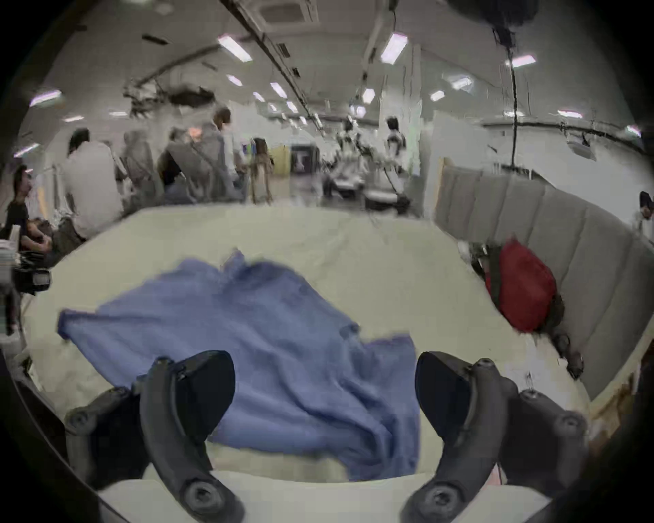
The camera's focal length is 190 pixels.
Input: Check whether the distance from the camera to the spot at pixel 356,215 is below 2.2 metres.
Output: yes
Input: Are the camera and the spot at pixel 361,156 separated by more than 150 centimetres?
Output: yes
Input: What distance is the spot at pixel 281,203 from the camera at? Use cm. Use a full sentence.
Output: From the lens, the spot at pixel 281,203 is about 322.1 centimetres away.
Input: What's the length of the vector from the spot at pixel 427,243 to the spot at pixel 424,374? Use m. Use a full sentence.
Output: The distance of the spot at pixel 427,243 from the spot at pixel 424,374 is about 0.703 metres.
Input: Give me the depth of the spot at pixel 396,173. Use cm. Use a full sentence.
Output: The spot at pixel 396,173 has a depth from the camera of 266.6 centimetres.
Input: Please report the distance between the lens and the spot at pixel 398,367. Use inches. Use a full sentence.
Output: The depth of the spot at pixel 398,367 is 9.8 inches.
